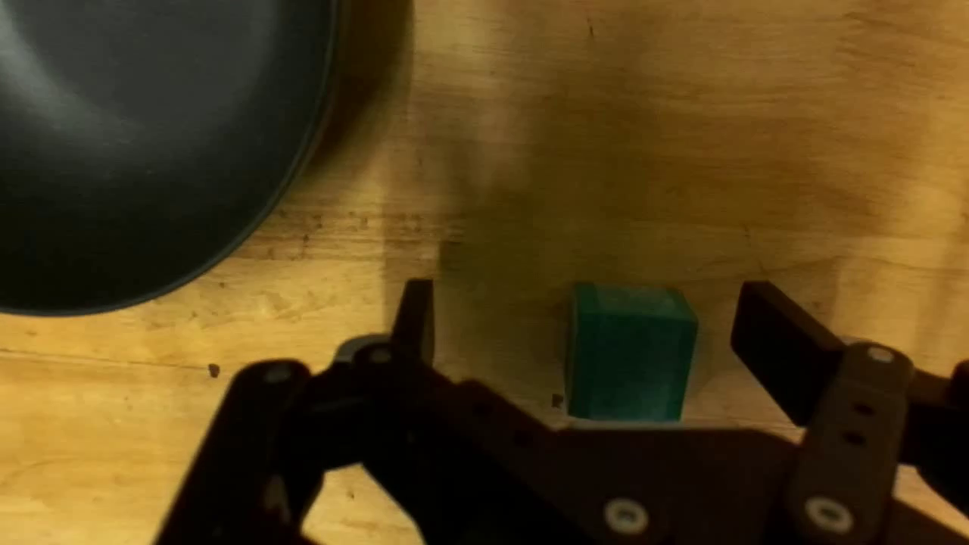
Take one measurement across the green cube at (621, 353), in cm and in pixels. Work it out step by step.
True size: about 3.7 cm
Edges: (566, 350), (692, 359)
Apparent size = sqrt((692 - 566)^2 + (359 - 350)^2) = 126 px
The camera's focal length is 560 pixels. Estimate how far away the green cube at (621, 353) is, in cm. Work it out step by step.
Distance from the camera = focal length * true size / apparent size = 560 * 3.7 / 126 = 16.4 cm
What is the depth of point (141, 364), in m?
0.220
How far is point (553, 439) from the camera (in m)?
0.083
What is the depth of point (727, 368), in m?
0.196
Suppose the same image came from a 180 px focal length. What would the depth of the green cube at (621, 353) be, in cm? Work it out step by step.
Distance from the camera = focal length * true size / apparent size = 180 * 3.7 / 126 = 5.3 cm
